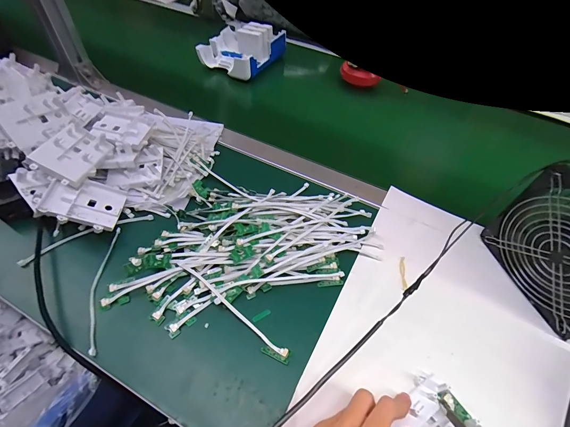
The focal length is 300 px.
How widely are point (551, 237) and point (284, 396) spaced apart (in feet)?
1.072

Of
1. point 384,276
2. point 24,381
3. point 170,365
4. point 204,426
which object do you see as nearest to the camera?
point 204,426

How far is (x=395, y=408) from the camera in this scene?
0.254m

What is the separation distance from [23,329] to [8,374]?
99 mm

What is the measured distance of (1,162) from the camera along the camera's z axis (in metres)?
0.392

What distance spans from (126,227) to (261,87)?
17.60 inches

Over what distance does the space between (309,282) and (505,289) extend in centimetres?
24.9

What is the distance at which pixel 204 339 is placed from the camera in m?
0.325

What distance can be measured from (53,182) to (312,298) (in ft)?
1.108

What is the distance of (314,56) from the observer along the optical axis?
2.568ft

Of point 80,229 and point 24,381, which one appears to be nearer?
point 80,229

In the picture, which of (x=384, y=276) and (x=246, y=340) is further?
(x=384, y=276)

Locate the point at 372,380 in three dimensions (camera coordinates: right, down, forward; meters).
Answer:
(0.090, 0.172, 0.311)

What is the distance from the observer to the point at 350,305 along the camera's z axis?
359 millimetres

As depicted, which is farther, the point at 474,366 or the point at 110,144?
the point at 110,144

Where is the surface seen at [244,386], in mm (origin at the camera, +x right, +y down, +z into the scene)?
(-40, 172, 299)

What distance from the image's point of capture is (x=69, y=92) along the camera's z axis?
18.98 inches

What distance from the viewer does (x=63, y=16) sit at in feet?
1.644

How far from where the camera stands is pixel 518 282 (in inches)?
14.93

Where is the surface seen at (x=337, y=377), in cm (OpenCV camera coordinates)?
(5.4, 16.8, 30.9)

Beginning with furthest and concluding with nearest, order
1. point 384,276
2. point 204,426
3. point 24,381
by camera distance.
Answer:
point 24,381
point 384,276
point 204,426

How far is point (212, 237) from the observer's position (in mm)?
379

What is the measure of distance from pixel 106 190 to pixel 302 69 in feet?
1.975
